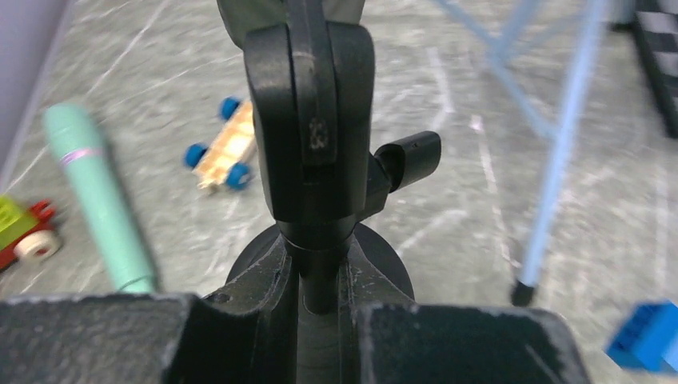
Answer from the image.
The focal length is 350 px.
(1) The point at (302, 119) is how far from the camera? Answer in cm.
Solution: 6.5 cm
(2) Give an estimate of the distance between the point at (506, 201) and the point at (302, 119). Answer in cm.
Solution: 35.4 cm
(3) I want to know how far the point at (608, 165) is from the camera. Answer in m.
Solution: 0.388 m
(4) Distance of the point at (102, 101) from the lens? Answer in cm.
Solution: 39.1 cm
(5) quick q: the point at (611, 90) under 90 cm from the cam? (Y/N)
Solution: Y
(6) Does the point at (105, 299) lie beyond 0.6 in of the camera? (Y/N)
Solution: Y
